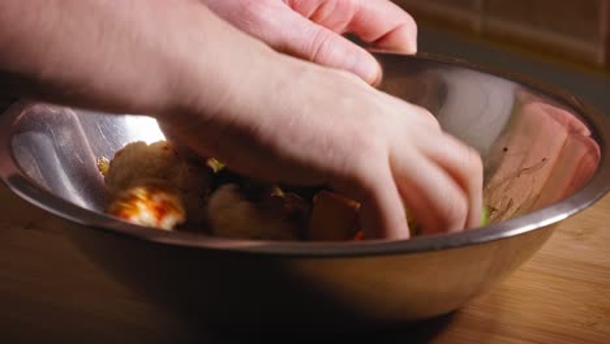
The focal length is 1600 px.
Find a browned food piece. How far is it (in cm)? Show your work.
Location: (162, 173)
Endpoints: (111, 160), (207, 189)
Apparent size = √((207 - 111)² + (189 - 160)²) = 100 px
Physical size ≈ 5.3 cm
Depth = focal length × physical size / apparent size = 1600 × 5.3 / 100 = 84.8 cm
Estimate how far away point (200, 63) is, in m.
0.734
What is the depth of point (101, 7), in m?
0.724
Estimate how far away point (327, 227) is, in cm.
77.9
